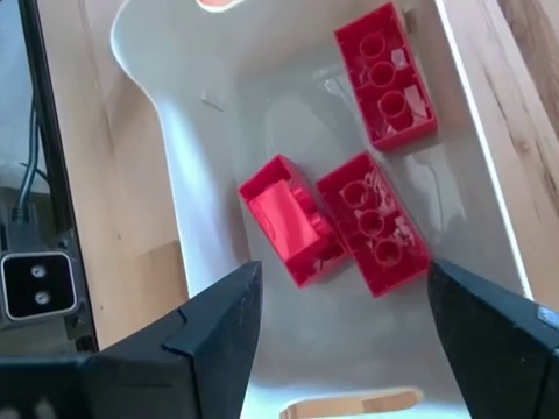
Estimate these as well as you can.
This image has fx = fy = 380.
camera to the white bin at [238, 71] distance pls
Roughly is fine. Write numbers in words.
Twenty-three centimetres.
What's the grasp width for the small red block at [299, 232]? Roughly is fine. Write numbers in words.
Three centimetres.
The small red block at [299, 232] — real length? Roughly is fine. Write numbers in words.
Six centimetres.
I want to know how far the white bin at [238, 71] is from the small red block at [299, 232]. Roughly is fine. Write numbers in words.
Twelve centimetres.
